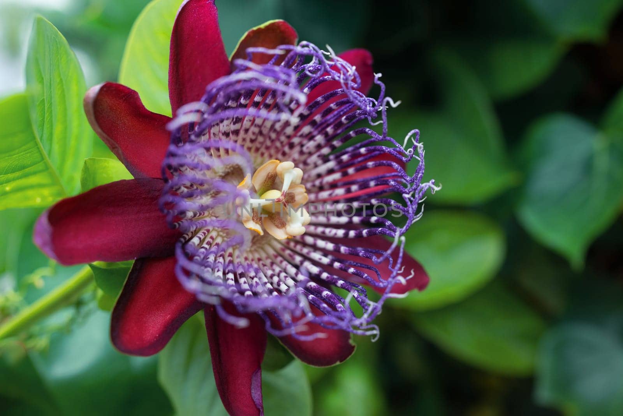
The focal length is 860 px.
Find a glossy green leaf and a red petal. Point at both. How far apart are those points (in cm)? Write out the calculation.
Glossy green leaf: at (57, 104), depth ≈ 21.1 cm
Red petal: at (106, 224), depth ≈ 19.6 cm
Gap in the image plane ≈ 3.3 cm
Depth gap = 21.1 - 19.6 = 1.5 cm
Straight-line distance = √(gap in the image plane² + depth gap²) = √(3.3² + 1.5²) = 3.6 cm
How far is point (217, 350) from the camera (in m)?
0.20
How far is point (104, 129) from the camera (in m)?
0.20
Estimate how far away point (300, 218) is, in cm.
23.3
